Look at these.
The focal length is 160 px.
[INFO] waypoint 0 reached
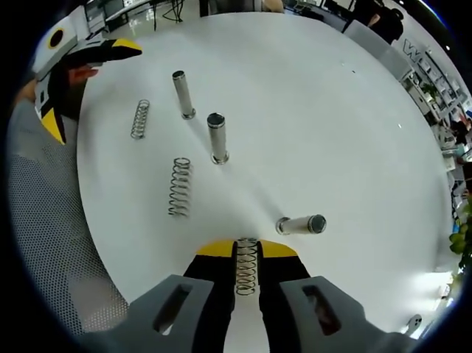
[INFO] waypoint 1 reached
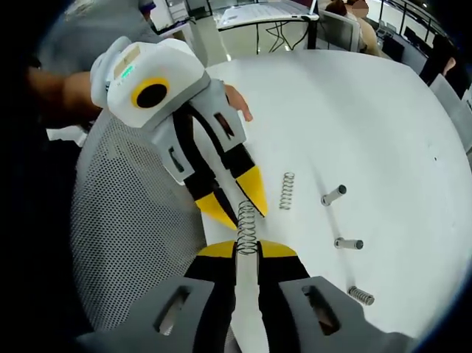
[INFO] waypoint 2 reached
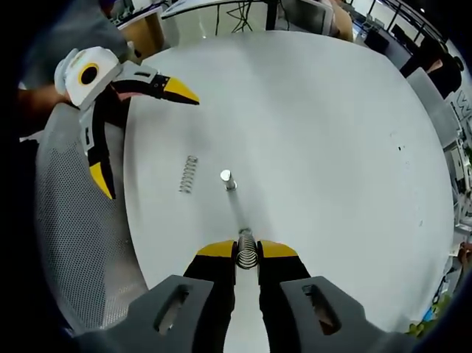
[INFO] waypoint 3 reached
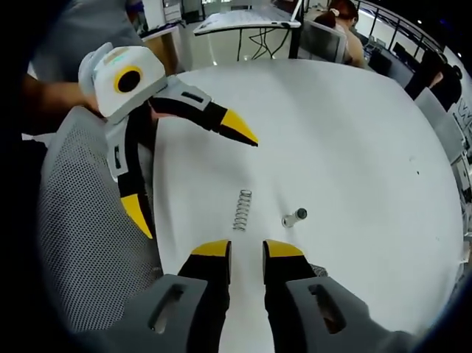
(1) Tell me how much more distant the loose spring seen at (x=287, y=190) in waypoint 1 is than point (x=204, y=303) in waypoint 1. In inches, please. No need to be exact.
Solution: Around 7 in.
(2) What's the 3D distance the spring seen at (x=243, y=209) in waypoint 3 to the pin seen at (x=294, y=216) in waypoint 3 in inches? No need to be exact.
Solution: Around 3 in.
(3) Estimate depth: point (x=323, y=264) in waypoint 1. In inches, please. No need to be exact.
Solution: Around 7 in.
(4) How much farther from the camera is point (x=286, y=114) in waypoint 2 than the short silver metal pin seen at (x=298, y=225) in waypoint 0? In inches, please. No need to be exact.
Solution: 6 in.
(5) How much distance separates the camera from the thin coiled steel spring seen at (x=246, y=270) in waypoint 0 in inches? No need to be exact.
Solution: Around 5 in.
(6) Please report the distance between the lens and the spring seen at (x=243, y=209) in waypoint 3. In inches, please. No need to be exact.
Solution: Around 8 in.
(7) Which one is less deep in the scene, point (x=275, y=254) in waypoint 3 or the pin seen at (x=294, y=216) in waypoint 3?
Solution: Point (x=275, y=254) in waypoint 3.
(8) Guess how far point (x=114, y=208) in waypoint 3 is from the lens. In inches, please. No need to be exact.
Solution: Around 6 in.
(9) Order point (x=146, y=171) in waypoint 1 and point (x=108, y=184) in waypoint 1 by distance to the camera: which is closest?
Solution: Point (x=108, y=184) in waypoint 1.
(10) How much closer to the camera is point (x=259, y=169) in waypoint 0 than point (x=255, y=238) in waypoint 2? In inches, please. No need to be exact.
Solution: 2 in.
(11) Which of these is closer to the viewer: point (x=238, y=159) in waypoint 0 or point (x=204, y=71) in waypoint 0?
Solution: Point (x=238, y=159) in waypoint 0.
